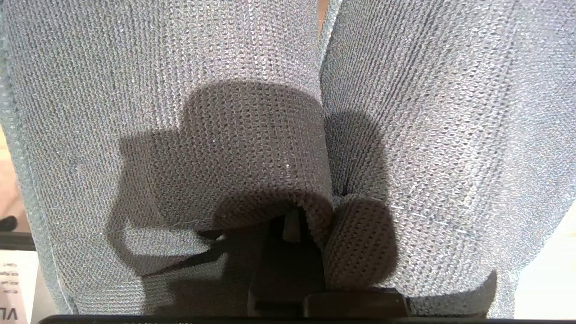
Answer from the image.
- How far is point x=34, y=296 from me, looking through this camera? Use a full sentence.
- The camera sees point x=34, y=296 at a depth of 32.5 cm.
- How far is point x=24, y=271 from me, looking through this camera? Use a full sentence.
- The camera sees point x=24, y=271 at a depth of 32.3 cm.
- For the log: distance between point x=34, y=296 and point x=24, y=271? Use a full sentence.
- Taking depth into account, point x=34, y=296 and point x=24, y=271 are 3.1 cm apart.
